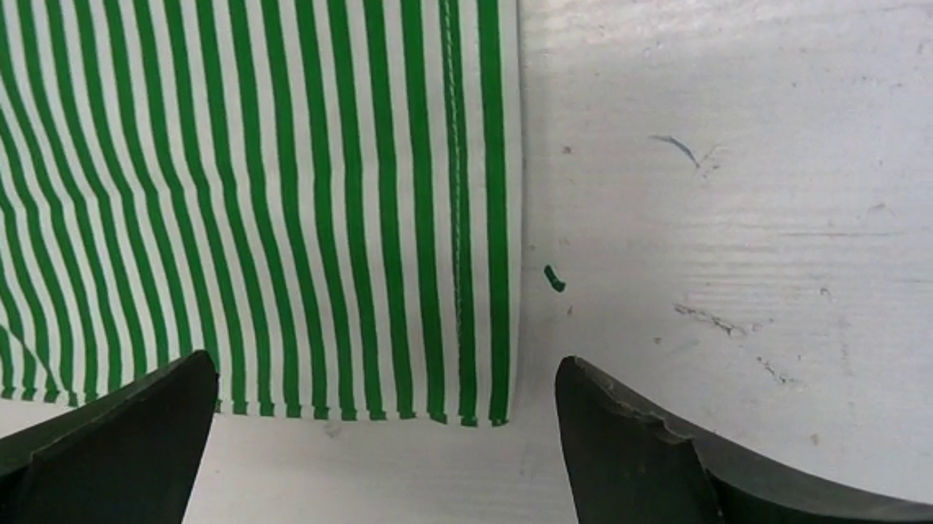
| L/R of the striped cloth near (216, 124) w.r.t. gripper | Left. |
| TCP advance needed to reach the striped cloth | 2.9 in. |
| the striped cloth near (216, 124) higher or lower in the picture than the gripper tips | Higher. |
